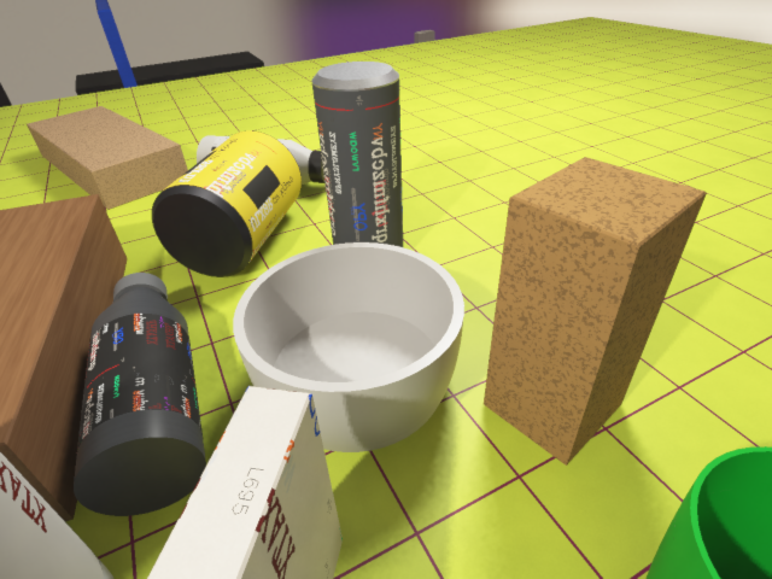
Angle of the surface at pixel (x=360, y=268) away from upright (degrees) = 3
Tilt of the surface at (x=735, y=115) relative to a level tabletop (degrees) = 0
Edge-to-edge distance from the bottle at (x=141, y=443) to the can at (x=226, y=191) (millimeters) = 41
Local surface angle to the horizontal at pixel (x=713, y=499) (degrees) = 88
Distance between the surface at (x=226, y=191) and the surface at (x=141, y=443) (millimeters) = 180
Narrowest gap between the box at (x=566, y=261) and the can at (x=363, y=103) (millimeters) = 125
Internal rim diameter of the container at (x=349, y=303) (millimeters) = 103
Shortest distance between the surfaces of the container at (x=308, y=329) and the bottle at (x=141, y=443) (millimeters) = 26
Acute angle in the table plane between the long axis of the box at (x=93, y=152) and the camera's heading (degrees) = 44
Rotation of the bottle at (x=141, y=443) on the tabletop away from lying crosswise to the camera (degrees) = 67
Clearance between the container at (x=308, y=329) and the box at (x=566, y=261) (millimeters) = 14
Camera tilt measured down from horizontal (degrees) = 38
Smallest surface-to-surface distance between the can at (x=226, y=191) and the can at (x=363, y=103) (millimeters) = 44
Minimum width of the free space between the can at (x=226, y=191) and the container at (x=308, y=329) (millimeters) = 64
